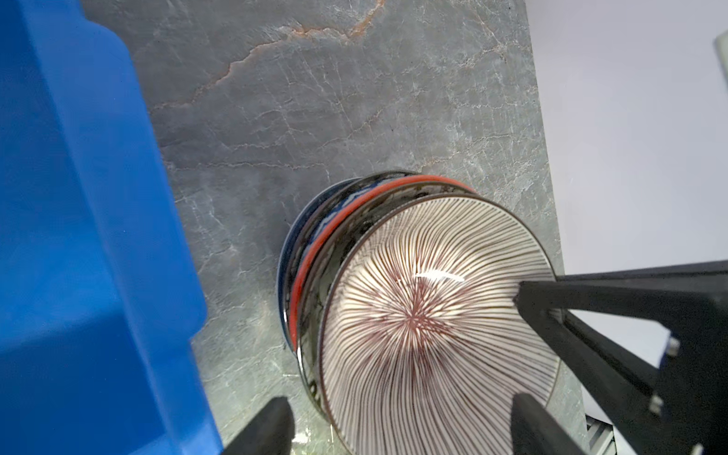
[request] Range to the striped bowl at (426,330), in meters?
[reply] about 0.171 meters
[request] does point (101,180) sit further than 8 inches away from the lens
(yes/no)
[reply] no
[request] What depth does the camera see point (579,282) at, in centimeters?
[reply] about 12.5 centimeters
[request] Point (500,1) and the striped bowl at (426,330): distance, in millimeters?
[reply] about 366 millimeters
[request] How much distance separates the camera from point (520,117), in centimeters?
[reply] about 36.0 centimeters
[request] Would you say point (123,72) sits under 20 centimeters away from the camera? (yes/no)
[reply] yes
